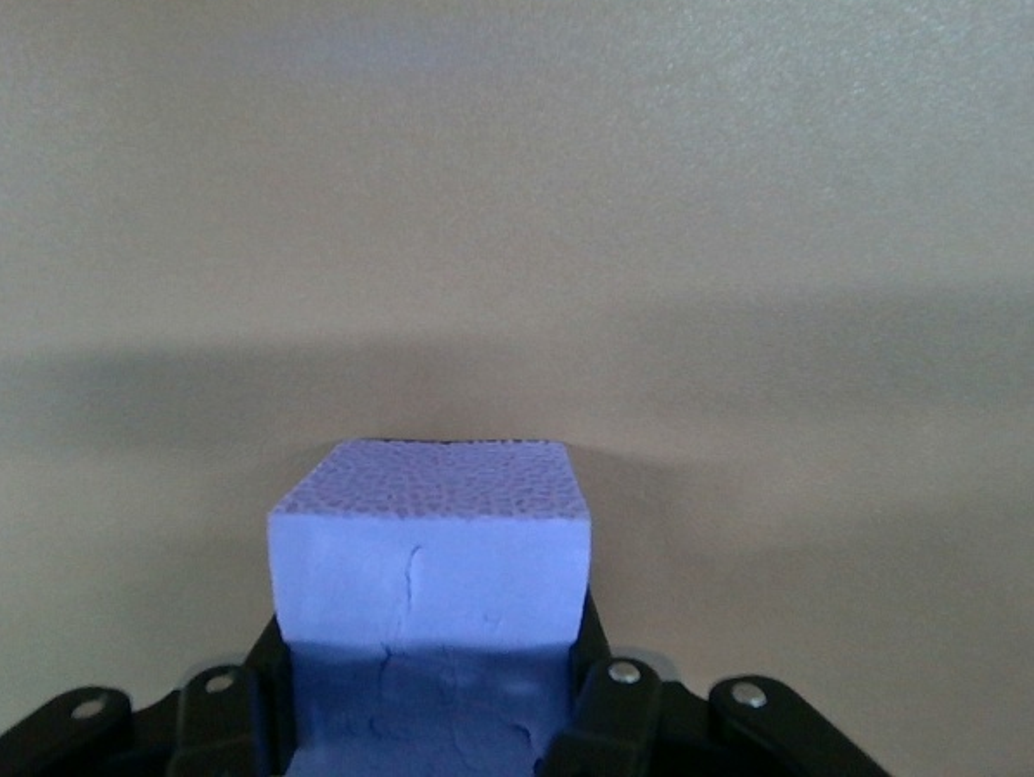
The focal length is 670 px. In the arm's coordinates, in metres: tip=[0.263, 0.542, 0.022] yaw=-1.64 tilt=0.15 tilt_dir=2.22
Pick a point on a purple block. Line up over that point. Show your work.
Purple block: at (429, 570)
Going straight down, the gripper lands at: (440, 608)
Offset right in the picture: about 0.005 m
Offset up in the picture: about 0.031 m
Picture right, in the arm's axes = (cos(yaw), sin(yaw)) = (cos(-1.64), sin(-1.64)) = (-0.069, -0.998)
Picture up, in the arm's axes = (-sin(yaw), cos(yaw)) = (0.998, -0.069)
Move = offset right * picture right + offset up * picture up = 0.005 * (-0.069, -0.998) + 0.031 * (0.998, -0.069) = (0.031, -0.007) m
New position = tip + move = (0.263, 0.542) + (0.031, -0.007) = (0.294, 0.535) m
Length of the move = sqrt(0.031^2 + (-0.007)^2) = 0.032 m
Lined up before moving (within 0.02 m)? 0.032 >= 0.02, so no
